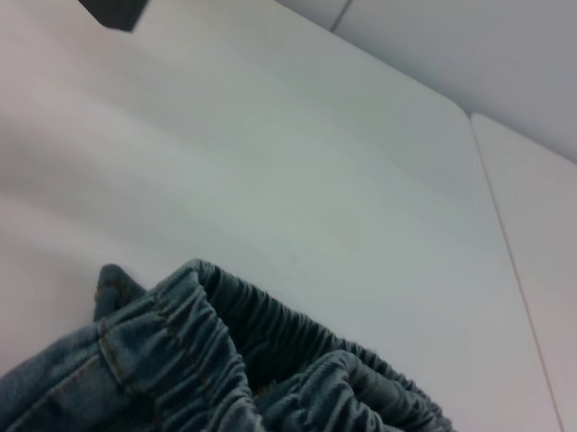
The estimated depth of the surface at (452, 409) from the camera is 36.0 cm.
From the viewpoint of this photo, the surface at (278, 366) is 27.6 cm away.
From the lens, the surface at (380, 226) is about 44.4 cm away.
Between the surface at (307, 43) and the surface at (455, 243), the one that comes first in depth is the surface at (455, 243).
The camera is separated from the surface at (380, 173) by 49.1 cm.
